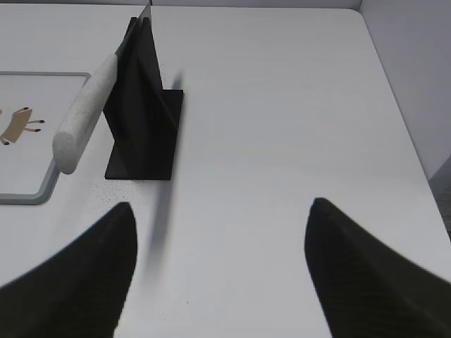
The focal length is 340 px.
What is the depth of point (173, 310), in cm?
32.2
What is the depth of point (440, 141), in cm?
39.8
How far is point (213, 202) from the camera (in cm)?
39.2
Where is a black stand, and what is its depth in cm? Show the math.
Position in the image: (141, 110)
Edges: (132, 179), (153, 39)
Span in pixels = sqrt((153 - 132)**2 + (179 - 39)**2) = 142 px
Actual span ~ 17.7 cm
Distance from the camera = focal length * actual span / span in pixels = 340 * 17.7 / 142 = 42.4 cm
